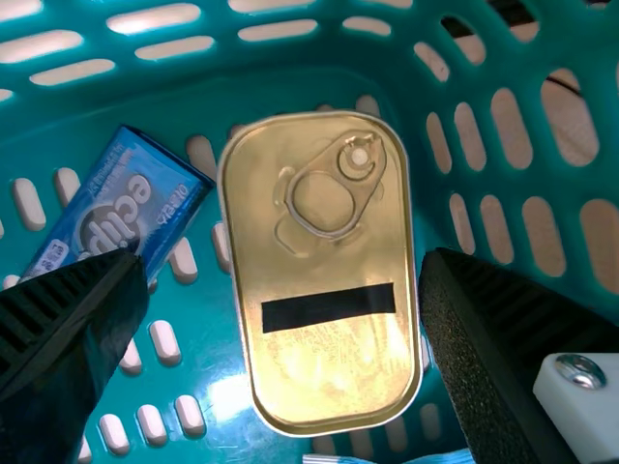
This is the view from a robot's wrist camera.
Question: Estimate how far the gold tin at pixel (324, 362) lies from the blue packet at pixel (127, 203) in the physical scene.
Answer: The estimated distance from the gold tin at pixel (324, 362) to the blue packet at pixel (127, 203) is 3.5in.

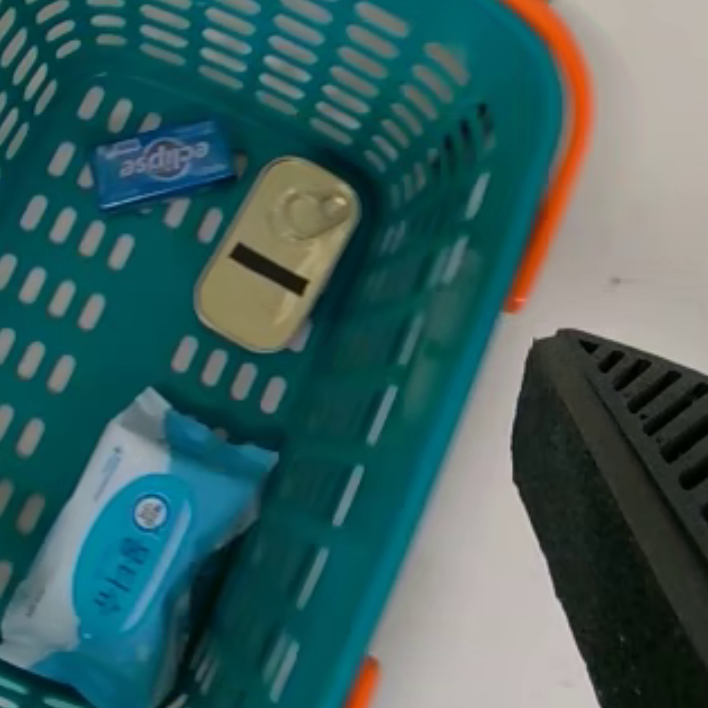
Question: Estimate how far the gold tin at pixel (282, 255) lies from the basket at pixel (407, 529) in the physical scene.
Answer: The estimated distance from the gold tin at pixel (282, 255) to the basket at pixel (407, 529) is 7.9in.

